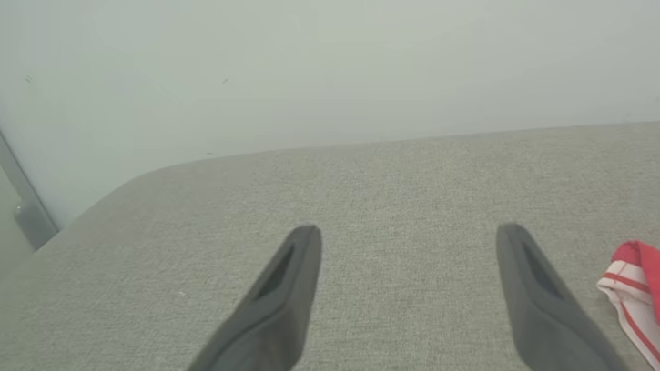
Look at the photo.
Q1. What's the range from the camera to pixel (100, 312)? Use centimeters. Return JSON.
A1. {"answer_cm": 32.7}

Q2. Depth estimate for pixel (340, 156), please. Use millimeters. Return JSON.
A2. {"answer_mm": 488}

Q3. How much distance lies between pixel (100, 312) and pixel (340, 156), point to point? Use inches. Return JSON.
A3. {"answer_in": 10.1}

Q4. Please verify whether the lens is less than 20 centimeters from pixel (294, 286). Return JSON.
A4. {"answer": true}

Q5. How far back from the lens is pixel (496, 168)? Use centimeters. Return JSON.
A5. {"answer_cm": 38.4}

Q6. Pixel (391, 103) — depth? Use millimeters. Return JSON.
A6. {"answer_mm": 657}

